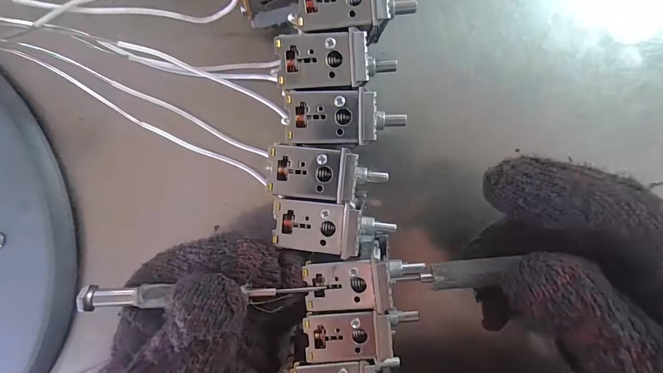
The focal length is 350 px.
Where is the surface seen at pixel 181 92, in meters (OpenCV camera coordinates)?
(-0.090, -0.056, 0.212)

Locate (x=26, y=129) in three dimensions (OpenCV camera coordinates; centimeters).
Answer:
(-18.4, -3.4, 21.2)

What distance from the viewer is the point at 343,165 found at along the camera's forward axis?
149 mm

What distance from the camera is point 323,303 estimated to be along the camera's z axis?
0.156 metres

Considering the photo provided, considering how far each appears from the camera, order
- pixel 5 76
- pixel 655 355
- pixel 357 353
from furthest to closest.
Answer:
pixel 5 76 > pixel 357 353 > pixel 655 355

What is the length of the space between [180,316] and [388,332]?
0.086m

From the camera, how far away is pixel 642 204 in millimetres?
117

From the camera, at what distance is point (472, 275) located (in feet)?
0.460

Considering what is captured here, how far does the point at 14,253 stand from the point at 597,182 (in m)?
0.306

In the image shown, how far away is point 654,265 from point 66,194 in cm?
29.0

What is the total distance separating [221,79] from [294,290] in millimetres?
120

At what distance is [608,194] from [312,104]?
113mm

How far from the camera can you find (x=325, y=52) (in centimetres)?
14.7

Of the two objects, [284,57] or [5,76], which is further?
[5,76]

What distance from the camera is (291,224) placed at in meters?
0.154

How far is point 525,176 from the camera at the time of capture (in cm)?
12.9

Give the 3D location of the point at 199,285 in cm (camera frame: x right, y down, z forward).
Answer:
(-4.9, 3.7, 13.1)

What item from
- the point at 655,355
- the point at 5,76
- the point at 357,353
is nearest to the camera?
the point at 655,355

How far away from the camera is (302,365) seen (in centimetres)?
15.8

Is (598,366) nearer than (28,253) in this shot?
Yes

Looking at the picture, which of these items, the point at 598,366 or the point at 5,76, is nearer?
the point at 598,366

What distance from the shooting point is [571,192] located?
12.2 cm

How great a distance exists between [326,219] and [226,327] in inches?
2.26
